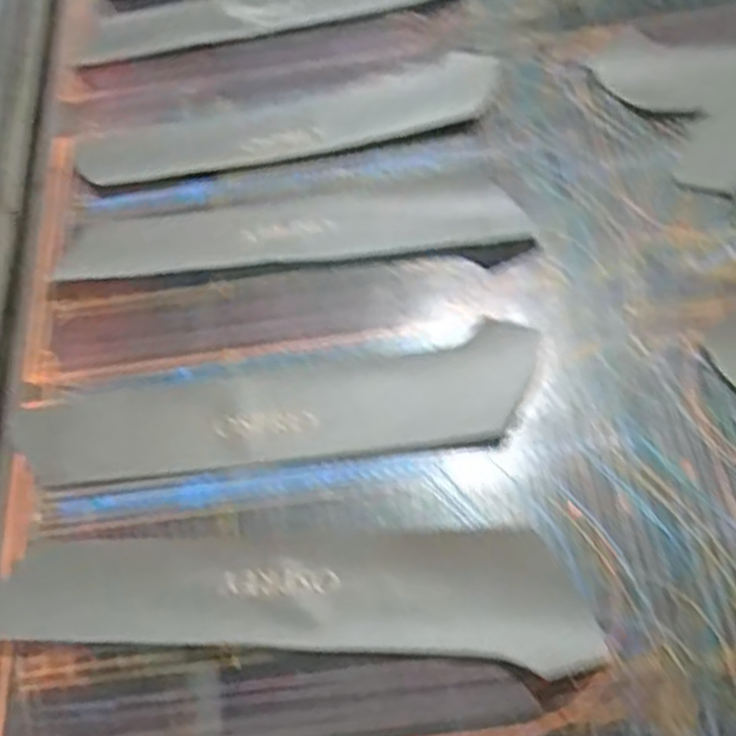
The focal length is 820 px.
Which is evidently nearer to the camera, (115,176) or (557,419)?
(557,419)

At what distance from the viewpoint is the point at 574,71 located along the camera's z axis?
3.045ft

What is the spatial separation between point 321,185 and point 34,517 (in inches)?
16.68

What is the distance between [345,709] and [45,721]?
0.717ft

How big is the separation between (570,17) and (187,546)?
75.4cm

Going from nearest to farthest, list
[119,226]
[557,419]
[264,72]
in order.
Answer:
[557,419]
[119,226]
[264,72]

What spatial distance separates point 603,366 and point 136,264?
0.445m

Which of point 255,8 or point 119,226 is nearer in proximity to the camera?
point 119,226

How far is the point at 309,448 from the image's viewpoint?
26.76 inches

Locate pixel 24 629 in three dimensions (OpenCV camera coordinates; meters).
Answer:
(-0.262, 0.199, 0.610)

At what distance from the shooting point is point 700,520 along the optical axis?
0.629m

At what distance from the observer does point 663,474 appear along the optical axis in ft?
2.141

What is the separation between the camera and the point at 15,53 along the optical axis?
1.041 metres

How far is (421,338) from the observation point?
734mm

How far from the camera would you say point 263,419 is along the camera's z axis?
696mm

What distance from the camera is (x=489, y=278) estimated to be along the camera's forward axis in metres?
0.764

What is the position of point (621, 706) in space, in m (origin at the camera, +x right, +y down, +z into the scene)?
(0.174, 0.233, 0.557)

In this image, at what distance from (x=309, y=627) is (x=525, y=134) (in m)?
0.561

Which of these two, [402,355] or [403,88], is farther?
[403,88]

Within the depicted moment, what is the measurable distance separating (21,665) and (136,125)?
57.9 centimetres

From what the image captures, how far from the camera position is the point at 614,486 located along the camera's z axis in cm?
64.6

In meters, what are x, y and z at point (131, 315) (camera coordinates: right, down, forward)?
(-0.223, -0.049, 0.769)

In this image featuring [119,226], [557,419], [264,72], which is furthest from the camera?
[264,72]
